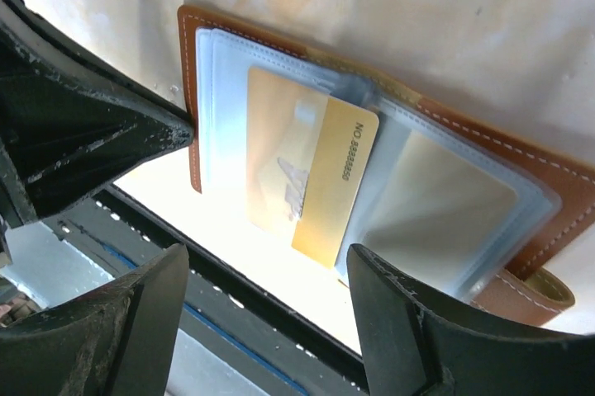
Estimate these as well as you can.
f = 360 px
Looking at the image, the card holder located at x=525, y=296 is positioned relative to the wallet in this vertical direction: down.
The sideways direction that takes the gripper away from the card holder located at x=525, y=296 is left.
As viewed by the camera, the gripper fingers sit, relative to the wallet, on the left.
